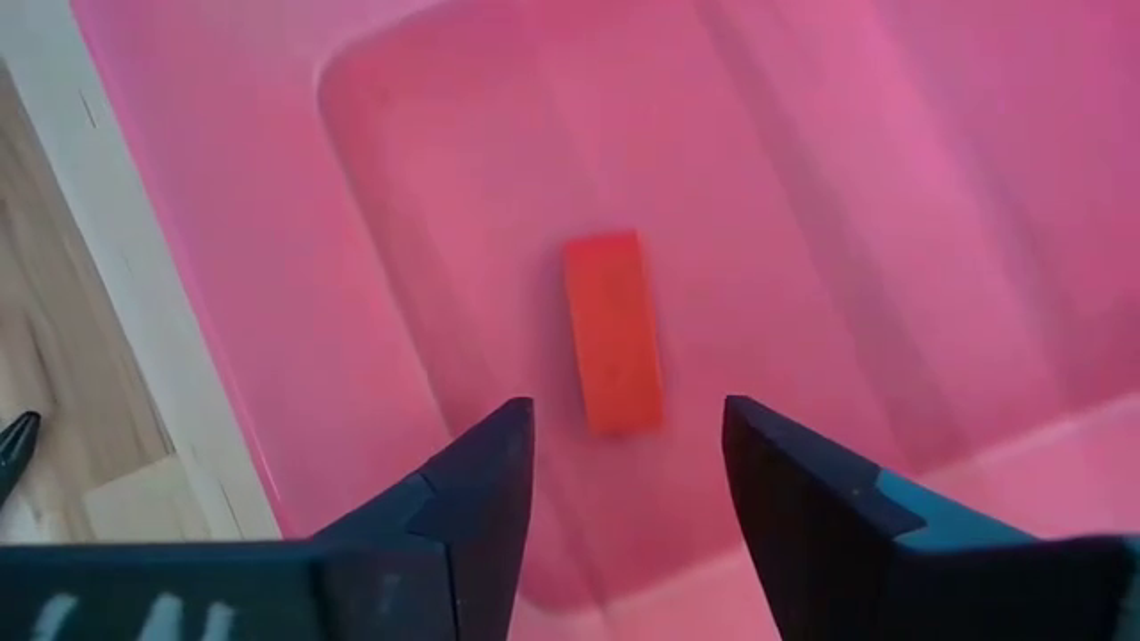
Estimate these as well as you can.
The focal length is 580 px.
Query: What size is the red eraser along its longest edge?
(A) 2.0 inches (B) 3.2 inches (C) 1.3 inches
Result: A
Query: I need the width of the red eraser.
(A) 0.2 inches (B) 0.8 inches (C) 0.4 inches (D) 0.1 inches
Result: B
